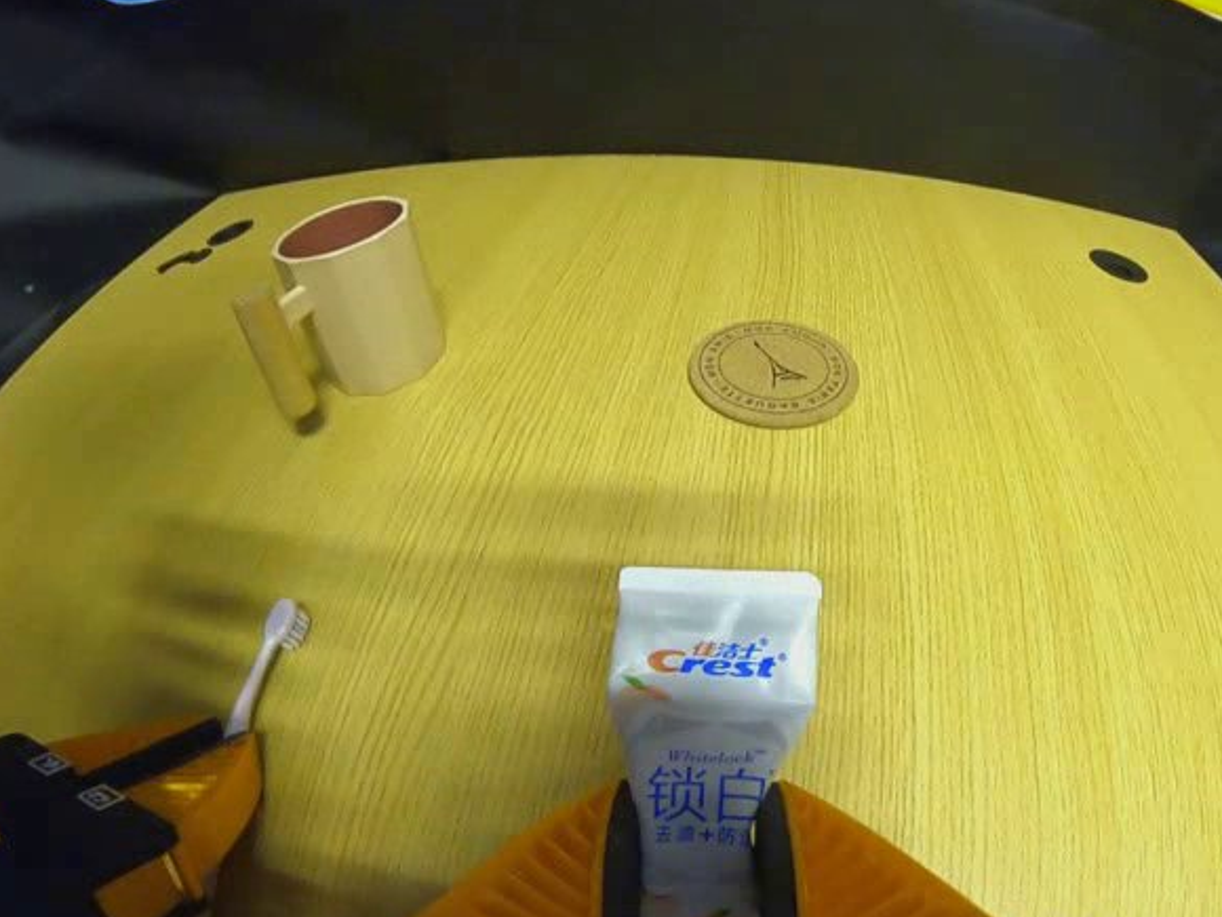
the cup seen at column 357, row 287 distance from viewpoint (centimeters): 29.6
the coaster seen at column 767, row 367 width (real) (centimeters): 8.8
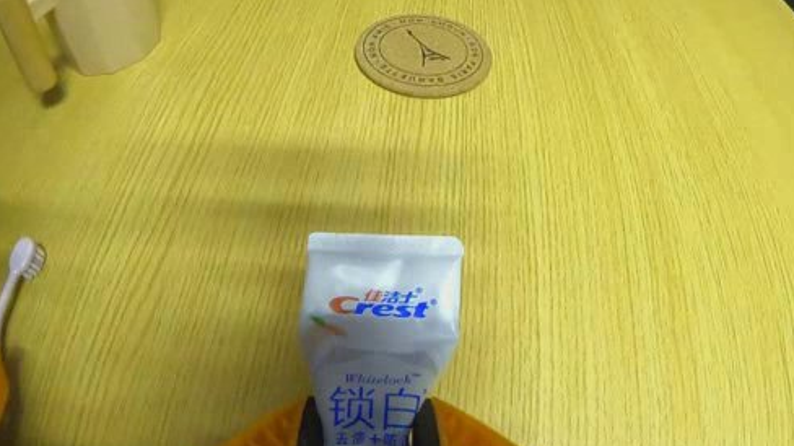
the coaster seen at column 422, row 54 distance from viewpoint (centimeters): 32.7
